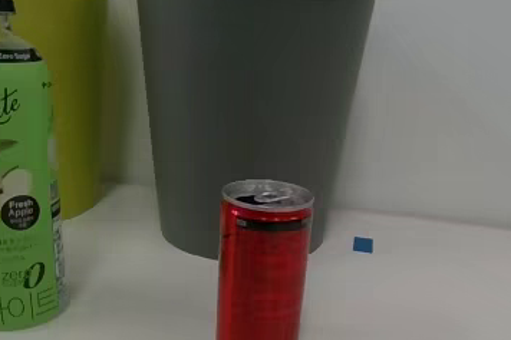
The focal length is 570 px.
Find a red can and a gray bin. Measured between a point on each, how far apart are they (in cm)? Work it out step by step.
Red can: at (264, 240), depth ≈ 31.0 cm
Gray bin: at (226, 73), depth ≈ 41.3 cm
Gap across the image ≈ 13.1 cm
Depth gap = 41.3 − 31.0 = 10.3 cm
Distance = √(gap across the image² + depth gap²) = √(13.1² + 10.3²) = 16.7 cm
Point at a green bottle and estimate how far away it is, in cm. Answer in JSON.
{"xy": [20, 240], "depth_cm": 33.1}
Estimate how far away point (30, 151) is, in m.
0.320
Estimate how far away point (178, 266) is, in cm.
46.8
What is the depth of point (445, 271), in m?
0.519
